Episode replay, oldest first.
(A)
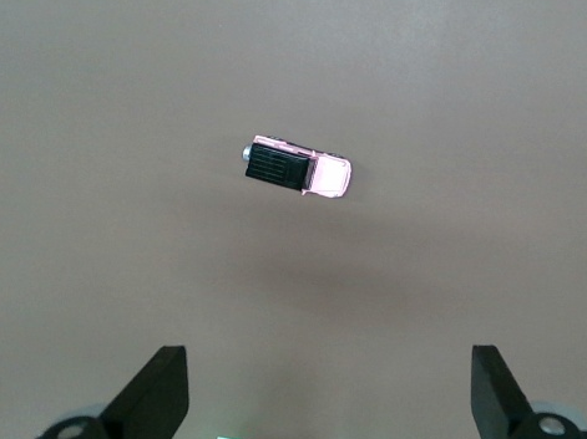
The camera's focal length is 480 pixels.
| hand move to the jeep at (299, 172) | left 6.4 centimetres, then up 2.7 centimetres, then forward 41.5 centimetres |
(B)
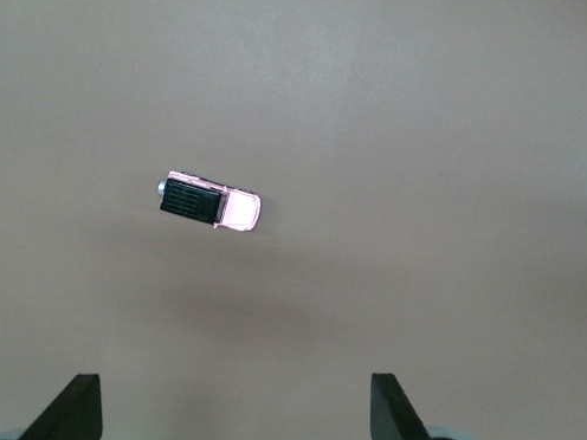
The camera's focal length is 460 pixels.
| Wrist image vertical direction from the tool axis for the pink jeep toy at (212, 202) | up |
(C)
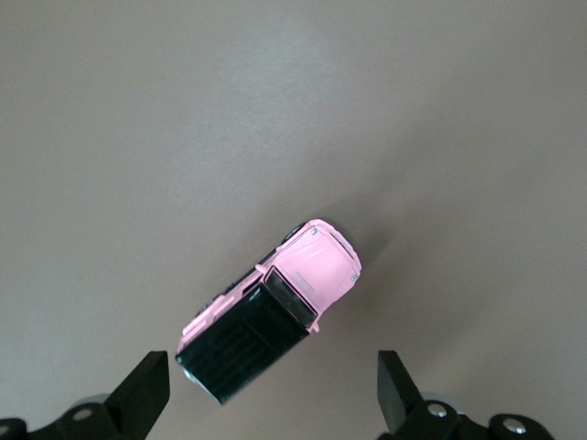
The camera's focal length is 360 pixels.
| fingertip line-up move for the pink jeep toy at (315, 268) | right 2.2 centimetres, then up 2.9 centimetres |
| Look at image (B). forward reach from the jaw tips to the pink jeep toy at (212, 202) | 41.3 centimetres |
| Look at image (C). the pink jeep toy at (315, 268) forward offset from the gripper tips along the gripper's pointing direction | 6.1 centimetres |
